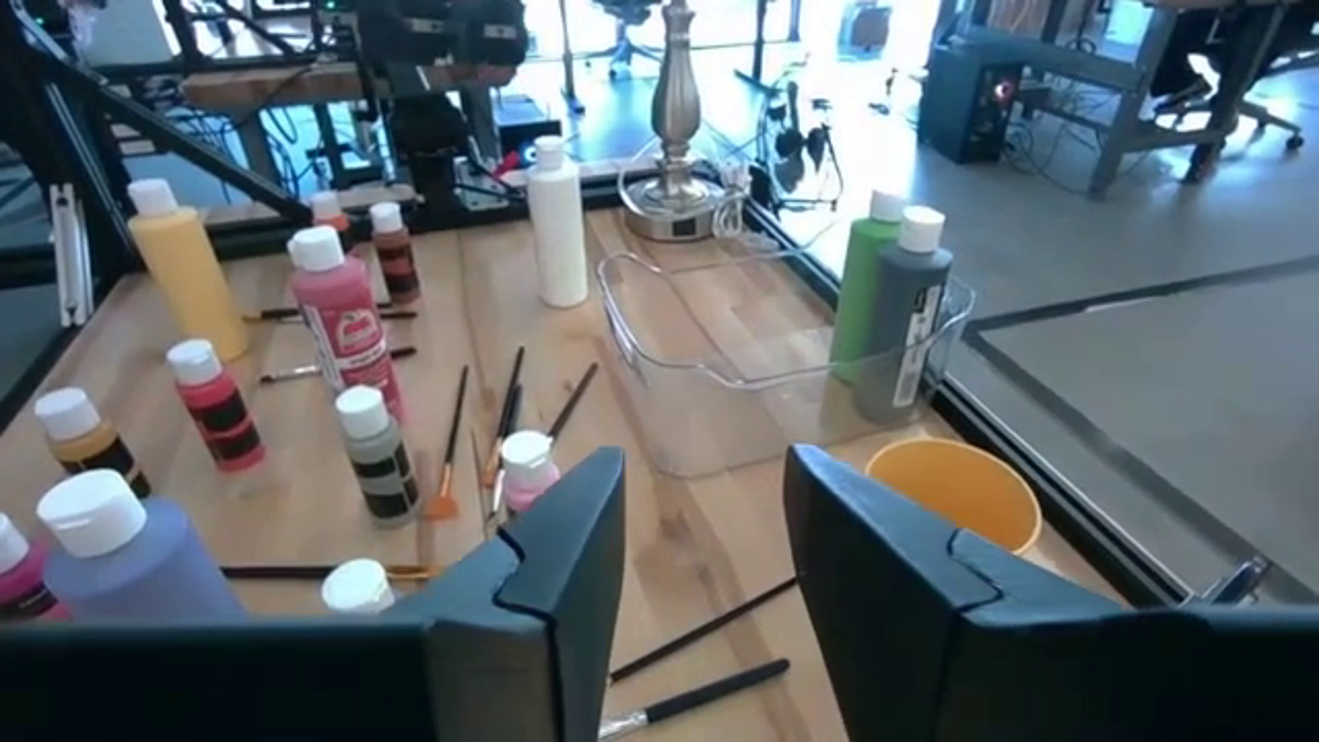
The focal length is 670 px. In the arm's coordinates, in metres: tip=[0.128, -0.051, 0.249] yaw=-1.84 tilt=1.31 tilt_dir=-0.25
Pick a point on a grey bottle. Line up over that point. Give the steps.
Grey bottle: pixel (918, 260)
Where the gripper would land: below the image
Gap right in the image ≈ 0.157 m
Gap up in the image ≈ 0.332 m
Image right, in the arm's axes = (cos(yaw), sin(yaw)) = (cos(-1.84), sin(-1.84)) = (-0.266, -0.964)
Image up, in the arm's axes = (-sin(yaw), cos(yaw)) = (0.964, -0.266)
Move = gap right · image right + gap up · image up = 0.157 · (-0.266, -0.964) + 0.332 · (0.964, -0.266) = (0.278, -0.240) m
New position = tip + move = (0.128, -0.051) + (0.278, -0.240) = (0.406, -0.291) m
Distance to move = √(0.278² + (-0.240)²) = 0.367 m
Lined up to begin with (within 0.02 m)? 0.367 ≥ 0.02, so no
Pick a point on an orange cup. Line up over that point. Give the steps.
Orange cup: pixel (951, 477)
Where the gripper would land: below the image
Gap right in the image ≈ 0.136 m
Gap up in the image ≈ 0.179 m
Image right, in the arm's axes = (cos(yaw), sin(yaw)) = (cos(-1.84), sin(-1.84)) = (-0.266, -0.964)
Image up, in the arm's axes = (-sin(yaw), cos(yaw)) = (0.964, -0.266)
Move = gap right · image right + gap up · image up = 0.136 · (-0.266, -0.964) + 0.179 · (0.964, -0.266) = (0.136, -0.179) m
New position = tip + move = (0.128, -0.051) + (0.136, -0.179) = (0.264, -0.230) m
Distance to move = √(0.136² + (-0.179)²) = 0.225 m
Lined up to begin with (within 0.02 m)? 0.225 ≥ 0.02, so no
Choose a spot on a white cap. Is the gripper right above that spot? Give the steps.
White cap: pixel (89, 508)
Where the gripper would land: below the image
Gap right in the image ≈ -0.228 m
Gap up in the image ≈ 0.092 m
Image right, in the arm's axes = (cos(yaw), sin(yaw)) = (cos(-1.84), sin(-1.84)) = (-0.266, -0.964)
Image up, in the arm's axes = (-sin(yaw), cos(yaw)) = (0.964, -0.266)
Move = gap right · image right + gap up · image up = -0.228 · (-0.266, -0.964) + 0.092 · (0.964, -0.266) = (0.149, 0.195) m
New position = tip + move = (0.128, -0.051) + (0.149, 0.195) = (0.277, 0.144) m
Distance to move = √(0.149² + 0.195²) = 0.245 m
Lined up (within 0.02 m)? 0.245 ≥ 0.02, so no
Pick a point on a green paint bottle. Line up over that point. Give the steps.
Green paint bottle: pixel (872, 235)
Where the gripper would land: below the image
Gap right in the image ≈ 0.140 m
Gap up in the image ≈ 0.378 m
Image right, in the arm's axes = (cos(yaw), sin(yaw)) = (cos(-1.84), sin(-1.84)) = (-0.266, -0.964)
Image up, in the arm's axes = (-sin(yaw), cos(yaw)) = (0.964, -0.266)
Move = gap right · image right + gap up · image up = 0.140 · (-0.266, -0.964) + 0.378 · (0.964, -0.266) = (0.327, -0.236) m
New position = tip + move = (0.128, -0.051) + (0.327, -0.236) = (0.455, -0.287) m
Distance to move = √(0.327² + (-0.236)²) = 0.403 m
Lined up to begin with (within 0.02 m)? 0.403 ≥ 0.02, so no
